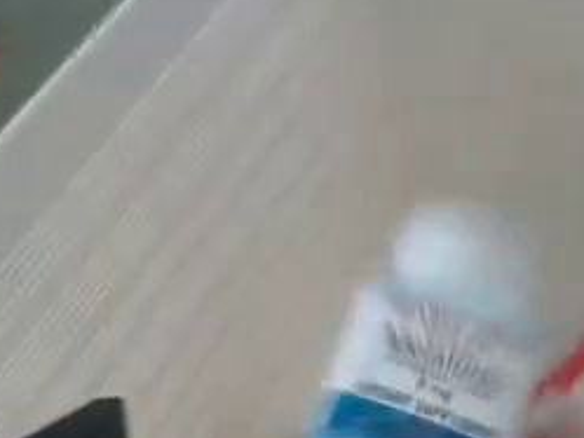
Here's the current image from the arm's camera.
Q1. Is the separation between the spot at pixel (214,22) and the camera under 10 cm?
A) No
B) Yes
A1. A) No

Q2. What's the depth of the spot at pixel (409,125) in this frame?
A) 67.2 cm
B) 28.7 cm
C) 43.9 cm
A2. C) 43.9 cm

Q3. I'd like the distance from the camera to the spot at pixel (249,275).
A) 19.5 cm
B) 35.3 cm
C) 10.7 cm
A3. B) 35.3 cm

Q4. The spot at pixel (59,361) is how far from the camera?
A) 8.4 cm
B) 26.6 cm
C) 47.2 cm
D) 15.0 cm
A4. B) 26.6 cm

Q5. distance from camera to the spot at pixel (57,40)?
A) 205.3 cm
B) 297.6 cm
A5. A) 205.3 cm

